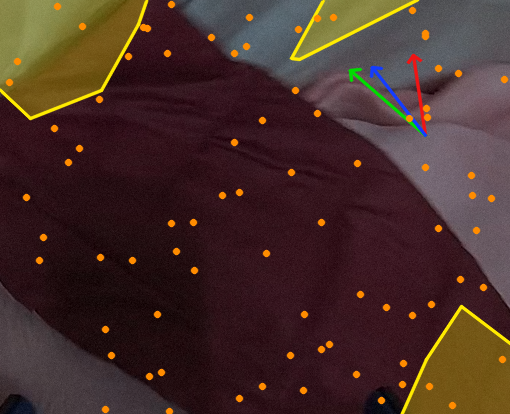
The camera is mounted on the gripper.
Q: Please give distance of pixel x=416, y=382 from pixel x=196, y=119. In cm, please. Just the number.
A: 12.7
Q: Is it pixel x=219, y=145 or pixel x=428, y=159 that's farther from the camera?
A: pixel x=428, y=159
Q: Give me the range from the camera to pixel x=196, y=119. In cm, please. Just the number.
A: 16.0
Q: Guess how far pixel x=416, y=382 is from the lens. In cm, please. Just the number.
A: 15.7
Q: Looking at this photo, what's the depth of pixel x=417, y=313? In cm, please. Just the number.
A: 17.0
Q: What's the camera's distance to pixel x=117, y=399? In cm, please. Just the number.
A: 10.9
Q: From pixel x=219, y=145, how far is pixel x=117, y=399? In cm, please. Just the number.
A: 9.2
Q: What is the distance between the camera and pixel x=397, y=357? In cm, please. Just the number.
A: 15.6
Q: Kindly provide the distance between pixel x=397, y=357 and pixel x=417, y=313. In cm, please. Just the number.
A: 2.2
